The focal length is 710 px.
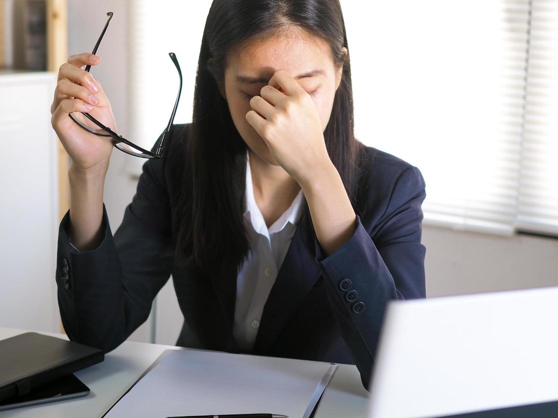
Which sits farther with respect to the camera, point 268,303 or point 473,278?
point 473,278

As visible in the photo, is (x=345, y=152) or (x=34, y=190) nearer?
(x=345, y=152)

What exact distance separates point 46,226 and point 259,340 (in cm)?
165

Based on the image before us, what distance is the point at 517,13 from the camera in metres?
2.17

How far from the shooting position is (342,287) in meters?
1.05

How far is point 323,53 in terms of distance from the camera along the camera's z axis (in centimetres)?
122

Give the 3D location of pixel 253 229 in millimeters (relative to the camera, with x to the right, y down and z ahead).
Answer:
(-50, 40, 1390)

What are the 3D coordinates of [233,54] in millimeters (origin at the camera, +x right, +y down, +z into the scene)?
(-78, -265, 1215)

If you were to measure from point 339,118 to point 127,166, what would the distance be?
1.77m

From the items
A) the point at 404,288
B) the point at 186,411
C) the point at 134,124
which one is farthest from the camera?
the point at 134,124

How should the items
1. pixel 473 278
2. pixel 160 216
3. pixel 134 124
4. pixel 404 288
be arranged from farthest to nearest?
pixel 134 124 → pixel 473 278 → pixel 160 216 → pixel 404 288

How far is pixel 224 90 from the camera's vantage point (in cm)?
132

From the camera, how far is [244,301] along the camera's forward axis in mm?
1405

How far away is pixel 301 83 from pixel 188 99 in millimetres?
1782

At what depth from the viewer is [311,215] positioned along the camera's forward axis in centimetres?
111

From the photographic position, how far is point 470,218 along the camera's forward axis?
2.36m

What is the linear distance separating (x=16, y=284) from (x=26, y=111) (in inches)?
25.4

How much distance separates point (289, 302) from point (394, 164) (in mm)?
355

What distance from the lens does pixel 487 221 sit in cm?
233

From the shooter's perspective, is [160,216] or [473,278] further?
[473,278]

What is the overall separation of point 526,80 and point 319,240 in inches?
54.4

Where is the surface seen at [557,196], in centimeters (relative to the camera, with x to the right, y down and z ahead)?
(86, -4, 221)

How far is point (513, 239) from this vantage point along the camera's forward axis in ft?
7.49
